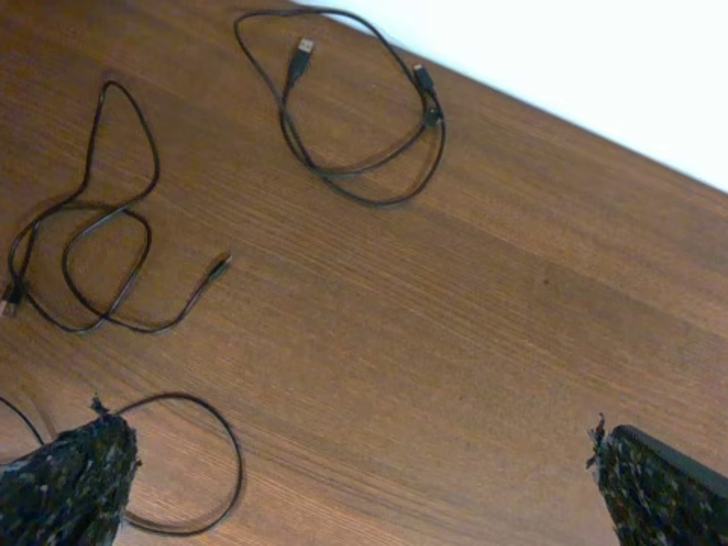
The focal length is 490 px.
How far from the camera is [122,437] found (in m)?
0.09

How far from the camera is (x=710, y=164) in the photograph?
18.71 inches

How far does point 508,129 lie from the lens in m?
0.50

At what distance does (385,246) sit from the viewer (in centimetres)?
46.4

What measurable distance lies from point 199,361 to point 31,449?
0.487ft

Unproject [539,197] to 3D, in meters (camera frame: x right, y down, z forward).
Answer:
(0.174, -0.075, 0.483)

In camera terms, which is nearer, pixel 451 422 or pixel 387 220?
pixel 451 422

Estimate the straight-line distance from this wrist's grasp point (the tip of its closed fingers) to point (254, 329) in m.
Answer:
0.36

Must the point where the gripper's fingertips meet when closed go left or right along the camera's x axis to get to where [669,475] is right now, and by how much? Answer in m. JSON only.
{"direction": "right", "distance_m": 0.047}

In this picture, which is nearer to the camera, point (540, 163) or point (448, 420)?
point (448, 420)

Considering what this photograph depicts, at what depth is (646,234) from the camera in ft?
1.58

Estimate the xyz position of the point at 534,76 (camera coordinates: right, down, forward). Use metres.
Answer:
(0.166, -0.191, 0.471)

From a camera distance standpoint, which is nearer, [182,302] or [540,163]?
[182,302]

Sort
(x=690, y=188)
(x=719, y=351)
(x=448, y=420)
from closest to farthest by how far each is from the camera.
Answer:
(x=448, y=420), (x=719, y=351), (x=690, y=188)

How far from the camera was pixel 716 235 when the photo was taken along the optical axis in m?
0.49

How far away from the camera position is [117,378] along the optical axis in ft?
1.39

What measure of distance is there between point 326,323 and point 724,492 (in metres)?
0.39

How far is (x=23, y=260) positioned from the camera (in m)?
0.44

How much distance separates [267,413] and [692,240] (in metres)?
0.45

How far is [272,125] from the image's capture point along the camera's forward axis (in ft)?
1.59

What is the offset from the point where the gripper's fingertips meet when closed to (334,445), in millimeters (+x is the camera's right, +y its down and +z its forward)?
(-27, 114, 327)

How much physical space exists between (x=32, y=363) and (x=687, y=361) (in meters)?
0.59

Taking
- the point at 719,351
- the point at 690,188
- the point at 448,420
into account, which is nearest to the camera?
the point at 448,420

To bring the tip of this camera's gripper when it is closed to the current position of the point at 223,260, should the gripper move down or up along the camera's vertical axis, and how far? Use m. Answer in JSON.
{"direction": "up", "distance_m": 0.045}

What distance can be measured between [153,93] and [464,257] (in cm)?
34.2

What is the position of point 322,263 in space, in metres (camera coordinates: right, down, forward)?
(-0.038, -0.009, 0.456)

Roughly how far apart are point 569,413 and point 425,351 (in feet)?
0.47
